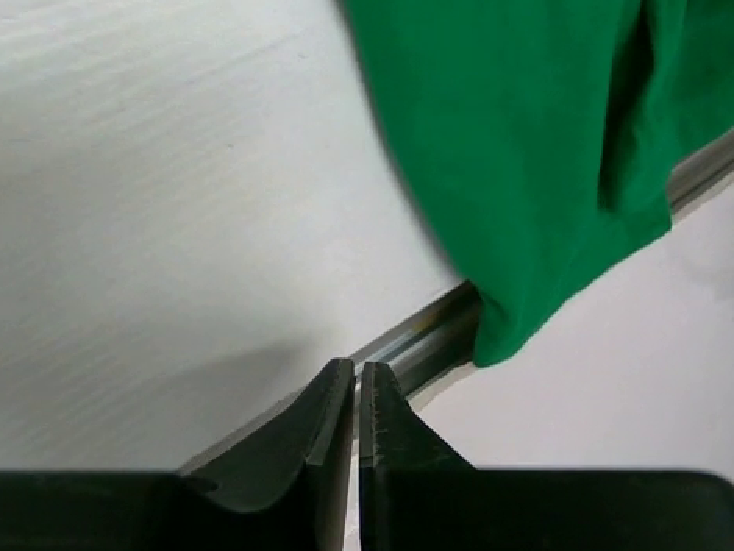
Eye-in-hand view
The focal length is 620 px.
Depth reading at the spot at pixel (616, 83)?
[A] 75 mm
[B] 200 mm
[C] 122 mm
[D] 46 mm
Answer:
B
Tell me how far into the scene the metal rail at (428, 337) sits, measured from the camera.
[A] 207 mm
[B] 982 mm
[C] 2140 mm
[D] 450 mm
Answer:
A
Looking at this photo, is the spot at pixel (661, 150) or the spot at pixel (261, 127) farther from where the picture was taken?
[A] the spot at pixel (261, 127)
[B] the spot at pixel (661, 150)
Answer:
B
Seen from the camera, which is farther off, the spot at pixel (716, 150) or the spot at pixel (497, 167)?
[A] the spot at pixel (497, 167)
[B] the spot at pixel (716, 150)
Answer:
B
